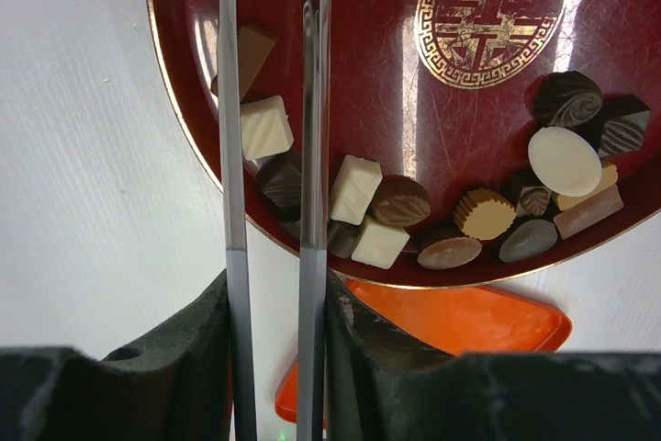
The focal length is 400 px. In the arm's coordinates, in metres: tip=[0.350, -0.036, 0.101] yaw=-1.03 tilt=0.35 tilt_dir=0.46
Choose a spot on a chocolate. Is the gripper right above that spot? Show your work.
Chocolate: pixel (567, 101)
Where the gripper would land: (274, 188)
Offset right in the picture ≈ 0.144 m
Offset up in the picture ≈ 0.044 m
Picture right, in the arm's axes = (cos(yaw), sin(yaw)) = (cos(-1.03), sin(-1.03)) = (0.515, -0.857)
Picture up, in the arm's axes = (-sin(yaw), cos(yaw)) = (0.857, 0.515)
Move = offset right * picture right + offset up * picture up = 0.144 * (0.515, -0.857) + 0.044 * (0.857, 0.515) = (0.112, -0.101) m
Target = tip + move = (0.350, -0.036) + (0.112, -0.101) = (0.462, -0.137) m
Length of the move = sqrt(0.112^2 + (-0.101)^2) = 0.151 m
Lined up (within 0.02 m)? 0.151 >= 0.02, so no
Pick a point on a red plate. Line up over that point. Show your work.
Red plate: pixel (441, 63)
Where the gripper would land: (274, 188)
Offset right in the picture ≈ 0.082 m
Offset up in the picture ≈ 0.059 m
Picture right, in the arm's axes = (cos(yaw), sin(yaw)) = (cos(-1.03), sin(-1.03)) = (0.515, -0.857)
Picture up, in the arm's axes = (-sin(yaw), cos(yaw)) = (0.857, 0.515)
Move = offset right * picture right + offset up * picture up = 0.082 * (0.515, -0.857) + 0.059 * (0.857, 0.515) = (0.093, -0.040) m
Target = tip + move = (0.350, -0.036) + (0.093, -0.040) = (0.443, -0.076) m
Length of the move = sqrt(0.093^2 + (-0.040)^2) = 0.101 m
Lined up before moving (within 0.02 m)? 0.101 >= 0.02, so no
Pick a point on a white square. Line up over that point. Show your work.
White square: pixel (384, 239)
Where the gripper would land: (274, 188)
Offset right in the picture ≈ 0.063 m
Offset up in the picture ≈ -0.034 m
Picture right, in the arm's axes = (cos(yaw), sin(yaw)) = (cos(-1.03), sin(-1.03)) = (0.515, -0.857)
Picture up, in the arm's axes = (-sin(yaw), cos(yaw)) = (0.857, 0.515)
Move = offset right * picture right + offset up * picture up = 0.063 * (0.515, -0.857) + (-0.034) * (0.857, 0.515) = (0.003, -0.072) m
Target = tip + move = (0.350, -0.036) + (0.003, -0.072) = (0.353, -0.108) m
Length of the move = sqrt(0.003^2 + (-0.072)^2) = 0.072 m
Lined up before moving (within 0.02 m)? 0.072 >= 0.02, so no
